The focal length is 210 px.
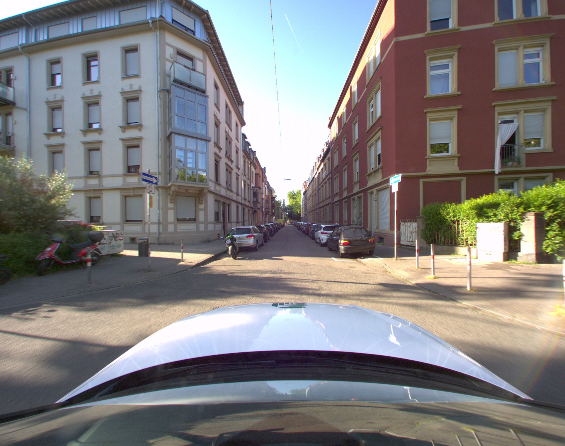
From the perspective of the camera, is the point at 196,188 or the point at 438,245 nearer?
the point at 438,245

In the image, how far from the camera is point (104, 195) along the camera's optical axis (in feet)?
48.6

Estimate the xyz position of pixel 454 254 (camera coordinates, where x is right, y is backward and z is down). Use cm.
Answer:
(699, -880, 135)

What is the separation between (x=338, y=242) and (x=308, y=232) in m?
15.2

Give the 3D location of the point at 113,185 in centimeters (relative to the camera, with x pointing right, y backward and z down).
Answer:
(-1184, -1446, -243)

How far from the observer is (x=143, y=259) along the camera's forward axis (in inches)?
341

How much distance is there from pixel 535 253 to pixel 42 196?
1715 cm

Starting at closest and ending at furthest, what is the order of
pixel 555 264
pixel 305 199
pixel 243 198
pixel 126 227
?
pixel 555 264 → pixel 126 227 → pixel 243 198 → pixel 305 199

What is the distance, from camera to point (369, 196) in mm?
15424

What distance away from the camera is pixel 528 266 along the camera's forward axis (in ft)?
21.5

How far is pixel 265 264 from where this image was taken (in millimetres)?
7806

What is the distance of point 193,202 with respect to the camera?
50.5 feet

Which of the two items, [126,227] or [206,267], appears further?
[126,227]

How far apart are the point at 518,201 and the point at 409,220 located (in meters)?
4.53

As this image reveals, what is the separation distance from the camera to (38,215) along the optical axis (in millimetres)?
7702

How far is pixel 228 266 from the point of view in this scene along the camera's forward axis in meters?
7.80

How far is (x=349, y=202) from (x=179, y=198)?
48.4 feet

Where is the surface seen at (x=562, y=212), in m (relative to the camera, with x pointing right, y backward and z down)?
(8.63, -6.60, -0.30)

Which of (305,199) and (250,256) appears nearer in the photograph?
(250,256)

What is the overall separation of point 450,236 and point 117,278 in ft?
40.7

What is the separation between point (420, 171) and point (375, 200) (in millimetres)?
3482

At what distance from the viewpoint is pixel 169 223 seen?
14.3 m

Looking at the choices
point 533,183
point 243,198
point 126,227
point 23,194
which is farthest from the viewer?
point 243,198
